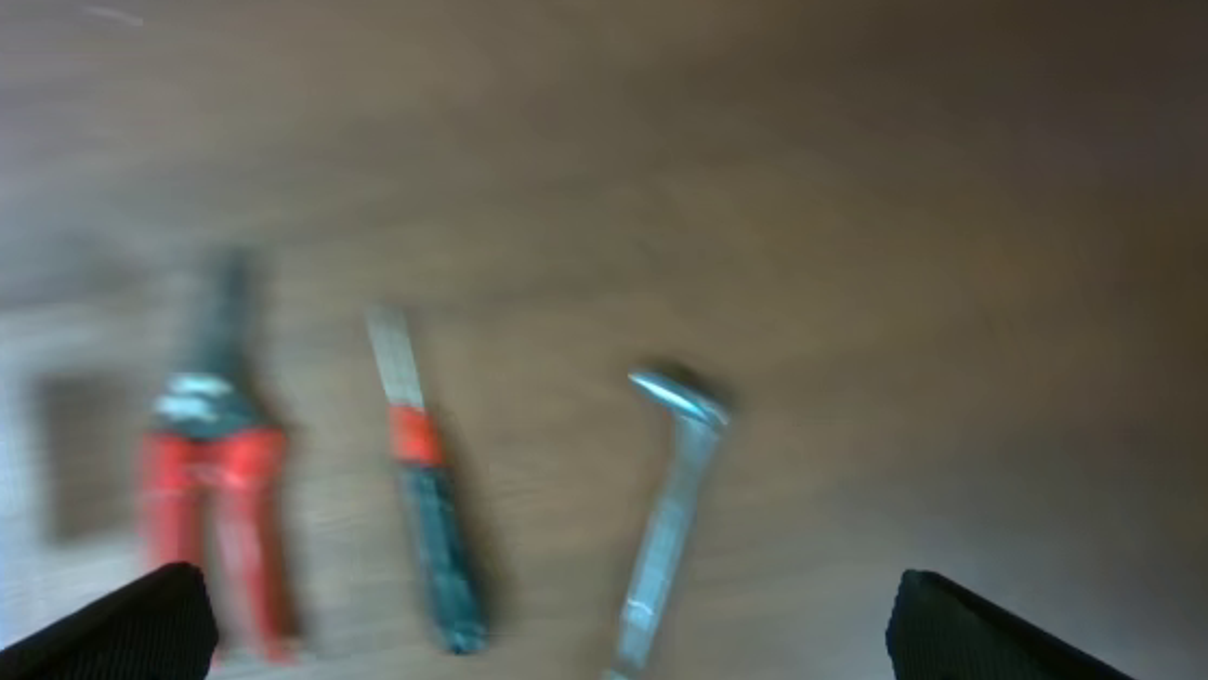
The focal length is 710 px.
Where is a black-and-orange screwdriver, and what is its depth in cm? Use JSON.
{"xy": [425, 484], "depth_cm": 28.1}
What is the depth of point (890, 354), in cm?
29.1
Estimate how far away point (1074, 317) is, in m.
0.290
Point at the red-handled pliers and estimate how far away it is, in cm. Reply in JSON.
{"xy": [215, 447], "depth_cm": 28.8}
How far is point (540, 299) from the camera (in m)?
0.300
